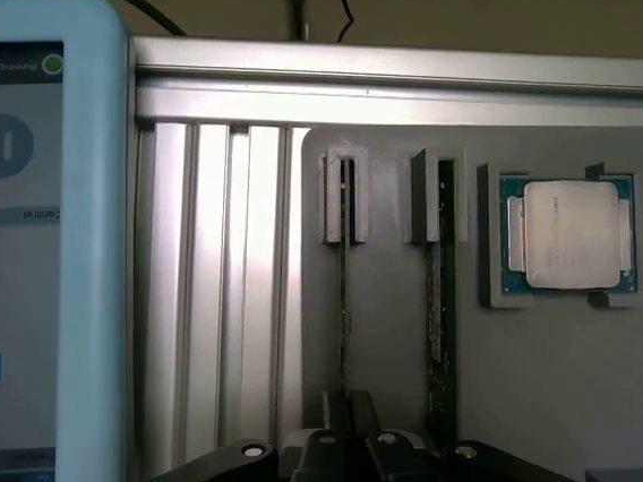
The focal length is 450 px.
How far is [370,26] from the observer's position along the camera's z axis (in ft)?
3.487

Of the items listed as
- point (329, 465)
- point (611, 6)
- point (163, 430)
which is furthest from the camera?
point (611, 6)

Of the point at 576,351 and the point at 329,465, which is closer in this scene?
the point at 329,465

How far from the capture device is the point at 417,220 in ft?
0.580

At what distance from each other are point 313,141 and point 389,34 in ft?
3.294

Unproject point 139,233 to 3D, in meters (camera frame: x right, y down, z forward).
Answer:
(-0.077, -0.003, 0.186)

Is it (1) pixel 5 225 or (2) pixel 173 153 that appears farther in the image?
(2) pixel 173 153

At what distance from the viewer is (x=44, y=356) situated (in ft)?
0.490

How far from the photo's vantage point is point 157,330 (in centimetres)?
18.5

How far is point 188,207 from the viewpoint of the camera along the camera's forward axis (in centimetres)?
18.9

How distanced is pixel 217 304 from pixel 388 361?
75 millimetres

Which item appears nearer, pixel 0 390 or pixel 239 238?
pixel 0 390

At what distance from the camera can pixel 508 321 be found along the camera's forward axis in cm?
18.7

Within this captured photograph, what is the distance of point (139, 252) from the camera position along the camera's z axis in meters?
0.186

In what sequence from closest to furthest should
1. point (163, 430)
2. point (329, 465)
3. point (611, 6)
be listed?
point (329, 465), point (163, 430), point (611, 6)

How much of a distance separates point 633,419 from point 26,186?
25.5cm

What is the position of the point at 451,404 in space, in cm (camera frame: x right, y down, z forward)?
(4.8, 6.1, 16.7)

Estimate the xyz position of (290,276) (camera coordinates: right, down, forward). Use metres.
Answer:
(-0.013, 0.015, 0.189)

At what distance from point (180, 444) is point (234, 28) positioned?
3.405ft

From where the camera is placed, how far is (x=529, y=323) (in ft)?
0.613

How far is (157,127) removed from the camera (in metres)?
0.188

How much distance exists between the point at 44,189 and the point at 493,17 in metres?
1.186

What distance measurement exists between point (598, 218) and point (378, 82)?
106mm
